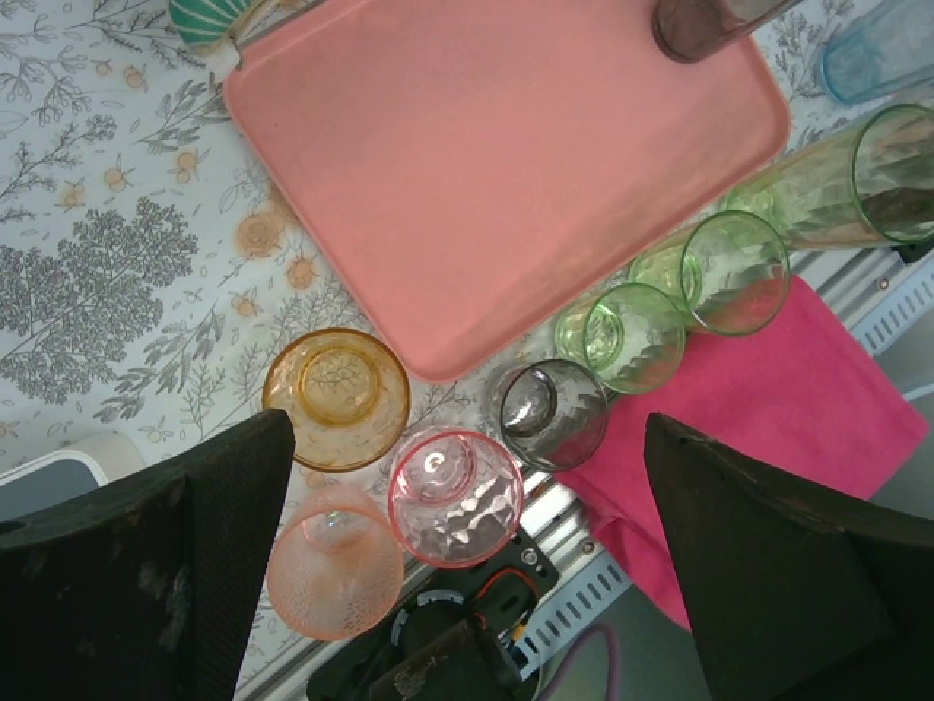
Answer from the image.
Question: To get the salmon-pink tray at x=477, y=156 to the magenta cloth at x=793, y=395, which way does it have to go in the frame: down or up?
Answer: down

Question: quick one: does the magenta cloth at x=793, y=395 move right or left to get to the salmon-pink tray at x=477, y=156?
Answer: left

Question: Moving 16 in along the pointing direction, do the gripper's fingertips undershoot the salmon-pink tray at x=477, y=156? (yes/no)
Answer: No

Question: Would the fingertips end up beyond the magenta cloth at x=793, y=395 if the gripper moved forward exactly 20 in? (yes/no)
Answer: Yes

